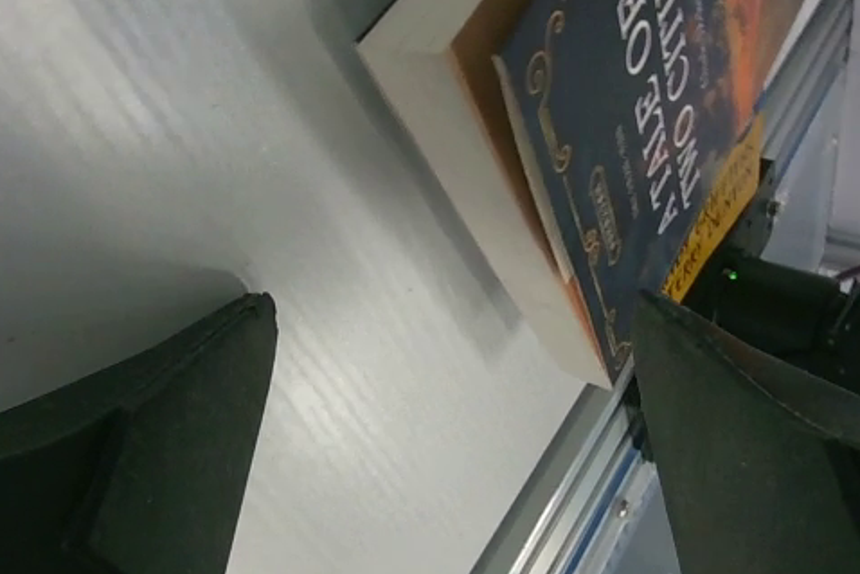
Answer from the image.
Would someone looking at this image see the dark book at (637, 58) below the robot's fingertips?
no

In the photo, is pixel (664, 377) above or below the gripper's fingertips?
below

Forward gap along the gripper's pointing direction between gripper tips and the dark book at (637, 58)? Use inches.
2.3 inches

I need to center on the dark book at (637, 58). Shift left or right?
right

